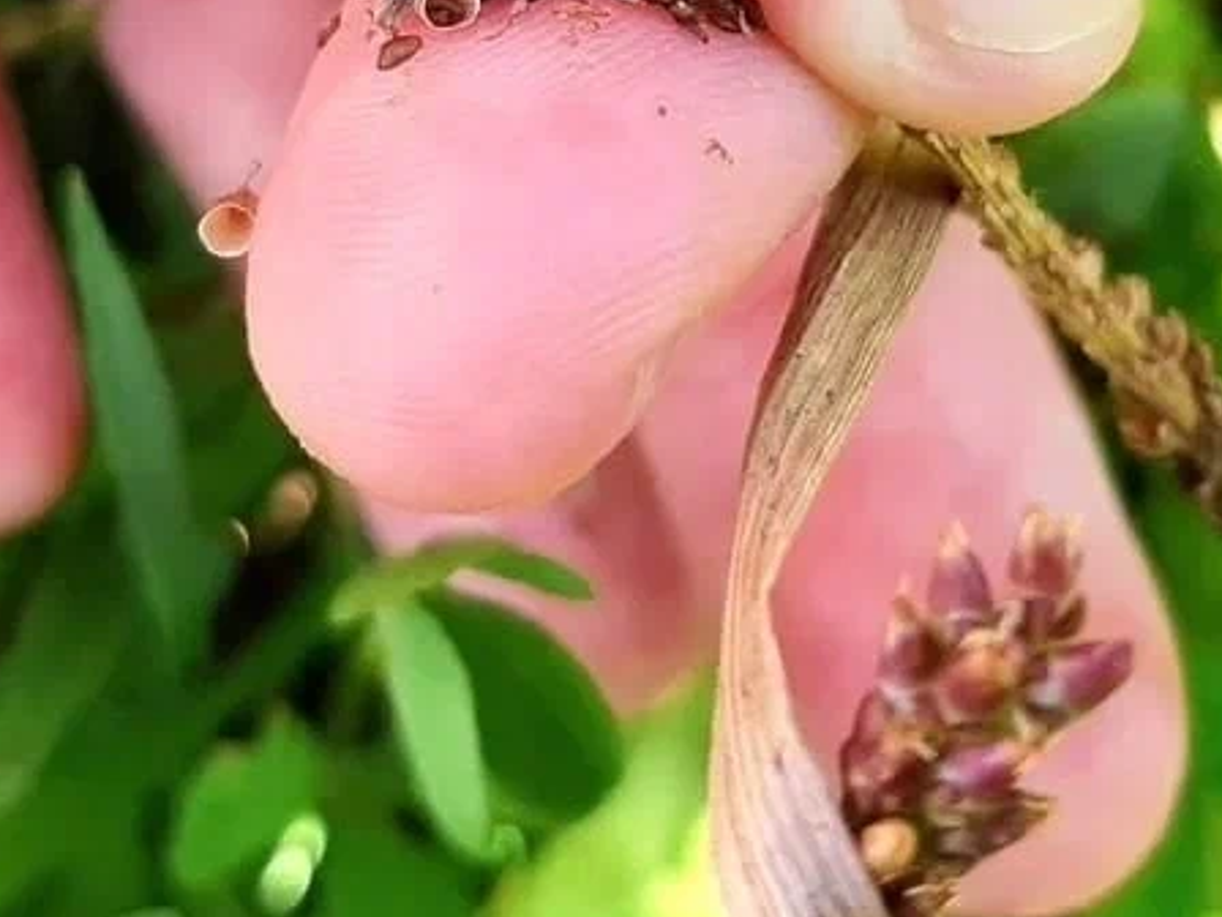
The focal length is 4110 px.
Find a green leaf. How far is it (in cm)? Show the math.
Position in the image: (137, 438)
Endpoints: (72, 176), (192, 653)
Apparent size = √((192 − 72)² + (653 − 176)²) = 492 px
Physical size ≈ 2.5 cm
Depth = focal length × physical size / apparent size = 4110 × 2.5 / 492 = 20.9 cm
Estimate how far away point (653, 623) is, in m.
0.215
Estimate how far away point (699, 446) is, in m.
0.211
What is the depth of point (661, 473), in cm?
21.3
